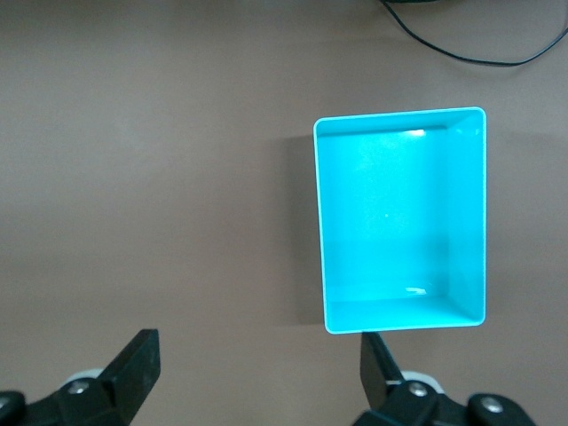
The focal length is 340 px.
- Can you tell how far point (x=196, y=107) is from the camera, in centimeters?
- Estimated at 58 cm.
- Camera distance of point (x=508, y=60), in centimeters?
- Somewhere near 56 cm.
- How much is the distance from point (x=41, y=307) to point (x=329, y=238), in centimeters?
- Roughly 55 cm in a straight line.
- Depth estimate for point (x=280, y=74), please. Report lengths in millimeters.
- About 573 mm from the camera.
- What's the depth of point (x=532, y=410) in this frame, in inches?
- Close to 25 in.
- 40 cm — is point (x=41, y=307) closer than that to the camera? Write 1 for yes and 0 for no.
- 0
